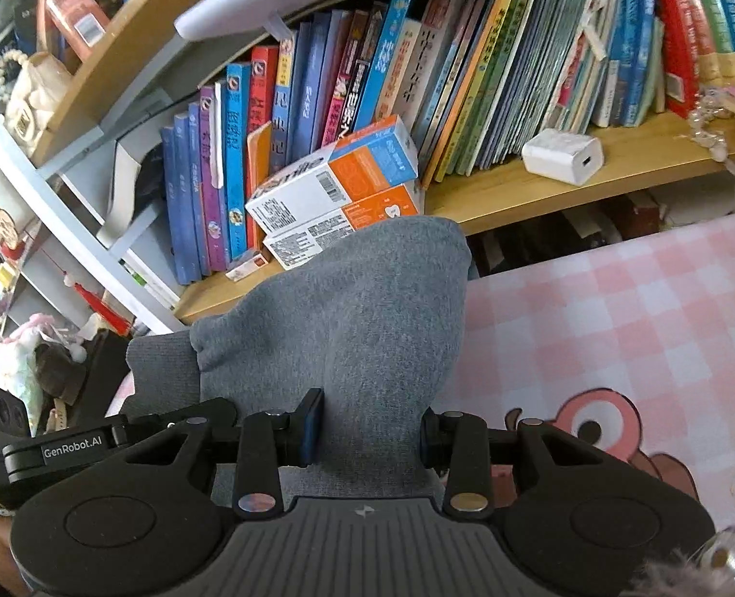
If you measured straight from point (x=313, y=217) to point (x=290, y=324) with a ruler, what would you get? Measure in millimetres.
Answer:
151 millimetres.
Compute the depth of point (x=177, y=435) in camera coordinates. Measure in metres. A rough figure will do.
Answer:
0.08 metres.
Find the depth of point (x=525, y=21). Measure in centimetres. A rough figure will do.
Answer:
19 centimetres.
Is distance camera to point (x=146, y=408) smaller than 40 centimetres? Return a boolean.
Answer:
True
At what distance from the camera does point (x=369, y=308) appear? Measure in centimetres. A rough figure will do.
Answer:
13 centimetres.
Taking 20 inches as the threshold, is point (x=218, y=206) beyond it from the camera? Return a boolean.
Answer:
False
